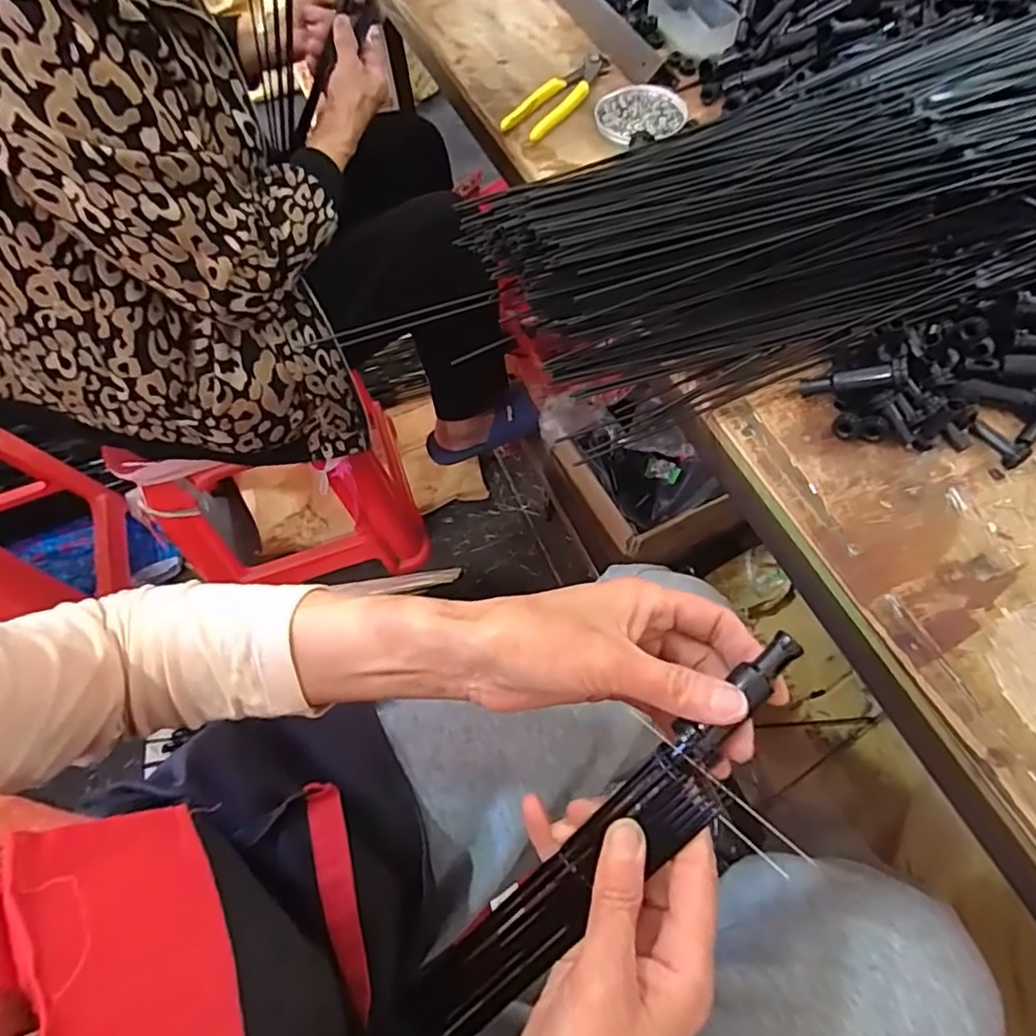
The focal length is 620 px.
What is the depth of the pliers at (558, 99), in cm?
66.5
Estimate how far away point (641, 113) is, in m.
0.63
